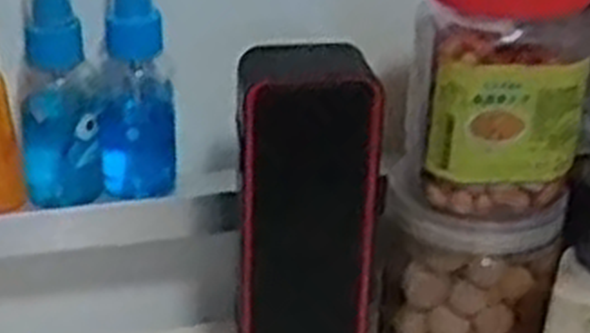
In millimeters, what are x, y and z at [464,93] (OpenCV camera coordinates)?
(70, -30, 483)

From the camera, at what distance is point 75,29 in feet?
1.721

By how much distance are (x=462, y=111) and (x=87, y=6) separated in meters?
0.187

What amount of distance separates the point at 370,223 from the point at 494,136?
0.240 ft

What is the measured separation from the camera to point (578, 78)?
488 millimetres

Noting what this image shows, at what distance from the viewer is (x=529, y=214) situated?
516 millimetres

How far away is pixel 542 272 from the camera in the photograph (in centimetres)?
53.0

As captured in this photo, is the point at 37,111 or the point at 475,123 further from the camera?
the point at 37,111

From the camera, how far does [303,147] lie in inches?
20.40

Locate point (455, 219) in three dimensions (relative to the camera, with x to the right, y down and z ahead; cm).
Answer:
(7.1, 2.4, 51.7)

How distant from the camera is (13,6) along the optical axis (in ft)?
1.720

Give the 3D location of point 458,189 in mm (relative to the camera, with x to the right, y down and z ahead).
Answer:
(72, 10, 508)

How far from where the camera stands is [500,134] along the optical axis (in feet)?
1.606

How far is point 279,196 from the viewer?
0.533m

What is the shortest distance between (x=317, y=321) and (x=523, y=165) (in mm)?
127

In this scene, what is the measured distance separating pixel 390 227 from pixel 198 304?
15.8cm

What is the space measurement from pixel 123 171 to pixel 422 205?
0.499 feet

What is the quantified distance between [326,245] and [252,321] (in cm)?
5.6

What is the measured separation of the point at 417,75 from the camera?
531mm
